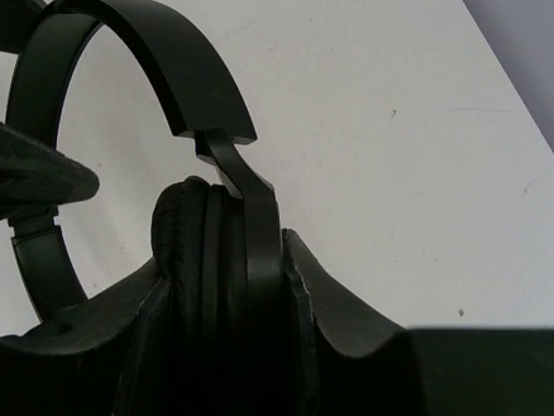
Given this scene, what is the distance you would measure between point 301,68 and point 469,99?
7.83 inches

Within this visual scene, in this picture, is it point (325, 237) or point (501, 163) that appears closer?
point (325, 237)

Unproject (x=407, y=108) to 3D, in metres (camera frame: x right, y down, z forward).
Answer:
(0.135, -0.104, 0.513)

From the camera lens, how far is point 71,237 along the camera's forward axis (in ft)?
1.243

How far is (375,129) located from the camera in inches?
19.45

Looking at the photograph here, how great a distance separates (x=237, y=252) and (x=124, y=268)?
0.298 metres

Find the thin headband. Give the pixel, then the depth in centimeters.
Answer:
[165, 57], 13.1 centimeters

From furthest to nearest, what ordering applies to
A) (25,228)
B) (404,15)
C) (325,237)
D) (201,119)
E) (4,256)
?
(404,15)
(325,237)
(4,256)
(25,228)
(201,119)

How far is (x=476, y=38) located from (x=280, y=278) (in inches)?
21.75

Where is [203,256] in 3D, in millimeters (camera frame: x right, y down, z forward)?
(-17, 11, 113)

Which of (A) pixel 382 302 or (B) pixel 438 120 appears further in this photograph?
(B) pixel 438 120

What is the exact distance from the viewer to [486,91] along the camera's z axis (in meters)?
0.554

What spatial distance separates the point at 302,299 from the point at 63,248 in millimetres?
200

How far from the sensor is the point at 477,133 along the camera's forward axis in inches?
21.17

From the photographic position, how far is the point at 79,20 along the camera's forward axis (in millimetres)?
174

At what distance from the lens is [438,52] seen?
1.780 feet

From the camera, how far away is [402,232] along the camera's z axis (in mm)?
481

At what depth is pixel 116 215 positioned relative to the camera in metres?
0.394
